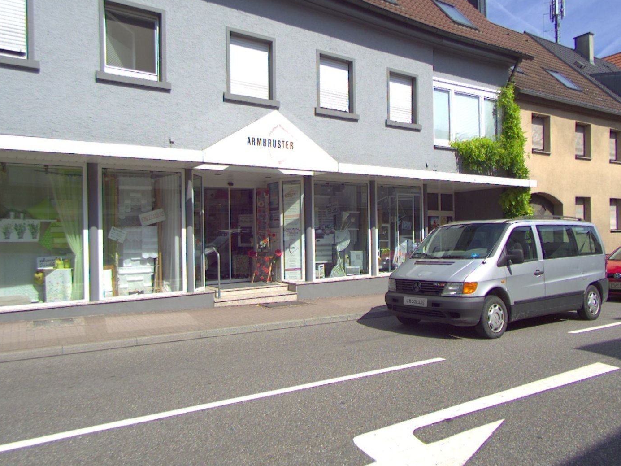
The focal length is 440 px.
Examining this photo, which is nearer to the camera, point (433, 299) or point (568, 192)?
point (433, 299)

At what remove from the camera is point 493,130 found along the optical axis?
580 inches

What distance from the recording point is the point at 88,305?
762cm

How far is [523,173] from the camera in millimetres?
15191

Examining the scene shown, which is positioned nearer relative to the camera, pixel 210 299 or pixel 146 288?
pixel 146 288

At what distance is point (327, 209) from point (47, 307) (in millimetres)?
6865

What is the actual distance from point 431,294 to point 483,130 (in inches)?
361

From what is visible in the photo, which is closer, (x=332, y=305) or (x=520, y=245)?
(x=520, y=245)

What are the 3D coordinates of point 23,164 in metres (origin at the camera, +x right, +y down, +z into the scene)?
(-5.29, -1.21, 7.76)

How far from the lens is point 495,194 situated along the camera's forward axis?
14859 millimetres

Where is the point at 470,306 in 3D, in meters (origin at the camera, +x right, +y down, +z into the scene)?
(2.34, 1.04, 6.72)

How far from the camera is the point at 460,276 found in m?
6.86

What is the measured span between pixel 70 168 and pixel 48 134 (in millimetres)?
1238

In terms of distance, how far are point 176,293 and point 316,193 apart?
4708 mm

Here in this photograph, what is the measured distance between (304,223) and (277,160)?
6.88 feet

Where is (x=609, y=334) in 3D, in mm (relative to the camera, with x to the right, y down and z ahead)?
(4322, 1412, 6777)

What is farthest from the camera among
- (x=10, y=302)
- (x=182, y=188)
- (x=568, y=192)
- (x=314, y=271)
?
(x=568, y=192)

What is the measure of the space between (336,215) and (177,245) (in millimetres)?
4719

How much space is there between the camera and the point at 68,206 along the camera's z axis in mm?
7814

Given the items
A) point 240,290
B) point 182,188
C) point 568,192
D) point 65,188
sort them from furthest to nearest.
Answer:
point 568,192 → point 240,290 → point 182,188 → point 65,188

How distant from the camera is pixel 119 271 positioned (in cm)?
848

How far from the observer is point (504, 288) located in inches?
285

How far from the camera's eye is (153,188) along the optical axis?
910cm
